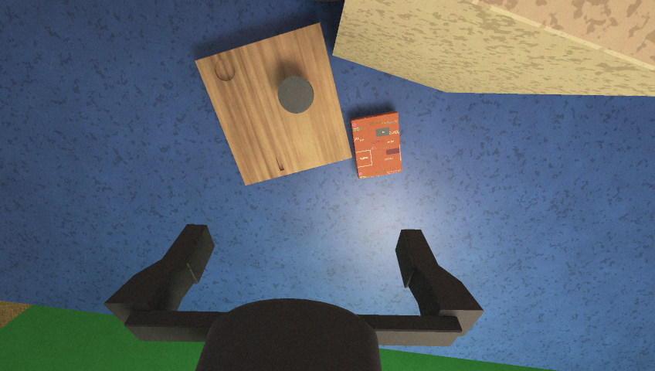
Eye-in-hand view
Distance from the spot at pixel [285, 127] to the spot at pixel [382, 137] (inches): 4.2
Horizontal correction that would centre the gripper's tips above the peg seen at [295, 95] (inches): 2.8
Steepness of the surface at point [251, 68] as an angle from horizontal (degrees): 0
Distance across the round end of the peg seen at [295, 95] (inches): 1.3
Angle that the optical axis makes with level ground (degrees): 69
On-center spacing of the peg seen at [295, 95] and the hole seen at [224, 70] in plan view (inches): 3.0
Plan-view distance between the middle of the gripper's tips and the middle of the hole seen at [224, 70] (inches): 5.1
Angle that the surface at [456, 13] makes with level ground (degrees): 90
